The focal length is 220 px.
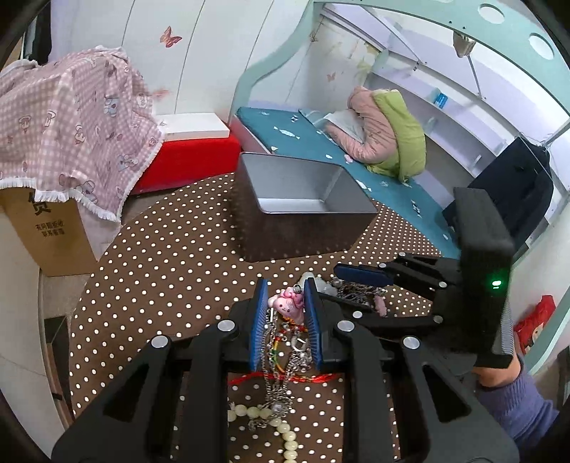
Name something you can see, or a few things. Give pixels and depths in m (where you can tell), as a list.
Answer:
- open grey metal box [303, 199]: 0.308 m
- bed [356, 167]: 1.218 m
- pink pig charm [287, 305]
- pale bead bracelet [285, 427]
- cloth-covered cardboard box [50, 221]

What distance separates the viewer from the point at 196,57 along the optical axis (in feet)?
2.895

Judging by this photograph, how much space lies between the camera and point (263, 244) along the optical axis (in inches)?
7.67

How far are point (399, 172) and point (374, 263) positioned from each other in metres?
1.222

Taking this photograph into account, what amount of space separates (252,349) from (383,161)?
1381 millimetres

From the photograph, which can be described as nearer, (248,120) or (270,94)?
(248,120)

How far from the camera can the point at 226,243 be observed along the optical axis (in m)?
0.218

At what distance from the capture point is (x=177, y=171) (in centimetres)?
105.1

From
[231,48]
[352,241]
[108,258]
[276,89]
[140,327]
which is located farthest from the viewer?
[276,89]

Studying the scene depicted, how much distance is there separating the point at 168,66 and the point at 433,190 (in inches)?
78.22

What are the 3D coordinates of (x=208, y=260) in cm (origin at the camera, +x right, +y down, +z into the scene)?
(-7.3, 2.9, 19.8)

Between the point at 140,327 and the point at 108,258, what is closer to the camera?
the point at 140,327

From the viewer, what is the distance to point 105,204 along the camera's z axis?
51.1 centimetres

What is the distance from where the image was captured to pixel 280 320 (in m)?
0.181

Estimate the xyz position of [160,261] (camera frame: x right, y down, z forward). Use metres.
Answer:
(-0.115, 0.030, 0.178)

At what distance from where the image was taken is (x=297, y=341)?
170mm

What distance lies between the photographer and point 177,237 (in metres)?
0.202

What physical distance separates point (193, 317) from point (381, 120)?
4.534 feet
